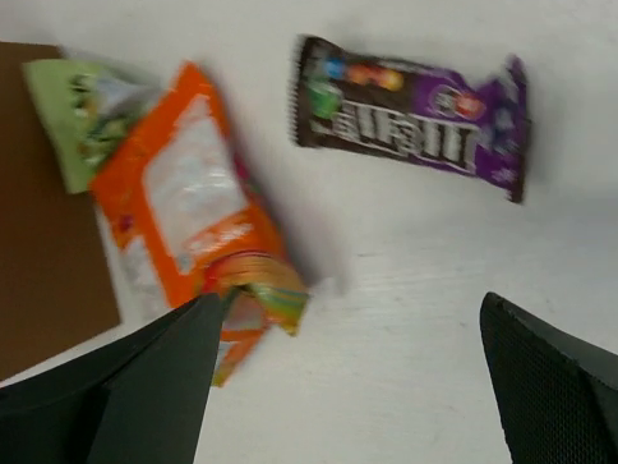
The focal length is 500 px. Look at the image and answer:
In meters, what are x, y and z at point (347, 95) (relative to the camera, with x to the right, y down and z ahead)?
(0.018, -0.063, 0.230)

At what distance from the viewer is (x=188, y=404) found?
0.121 metres

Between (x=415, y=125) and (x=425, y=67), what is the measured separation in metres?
0.026

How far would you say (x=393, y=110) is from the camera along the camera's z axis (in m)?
0.218

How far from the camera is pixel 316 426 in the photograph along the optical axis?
33.2cm

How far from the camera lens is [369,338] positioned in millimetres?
290

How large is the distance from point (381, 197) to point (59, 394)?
0.204m

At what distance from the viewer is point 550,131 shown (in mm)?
212

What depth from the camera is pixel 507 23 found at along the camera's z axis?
21.0cm

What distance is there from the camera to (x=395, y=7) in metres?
0.233

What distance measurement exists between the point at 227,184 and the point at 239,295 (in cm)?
6.1

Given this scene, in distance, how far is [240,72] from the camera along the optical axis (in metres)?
0.287

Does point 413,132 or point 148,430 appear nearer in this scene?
point 148,430

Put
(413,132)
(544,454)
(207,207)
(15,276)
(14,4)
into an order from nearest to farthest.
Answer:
(544,454) < (413,132) < (207,207) < (15,276) < (14,4)

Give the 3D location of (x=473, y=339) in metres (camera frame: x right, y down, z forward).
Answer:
(0.086, 0.056, 0.257)

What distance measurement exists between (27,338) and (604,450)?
35.8 centimetres

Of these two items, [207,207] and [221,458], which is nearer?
[207,207]

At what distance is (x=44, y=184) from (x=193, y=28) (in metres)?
0.148

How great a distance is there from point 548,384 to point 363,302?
0.194 m

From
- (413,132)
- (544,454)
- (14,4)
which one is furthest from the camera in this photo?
(14,4)

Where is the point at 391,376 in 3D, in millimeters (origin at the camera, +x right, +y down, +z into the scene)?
(48, 84, 290)

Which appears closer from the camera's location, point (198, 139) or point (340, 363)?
point (198, 139)

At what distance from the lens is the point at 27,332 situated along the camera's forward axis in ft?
1.129
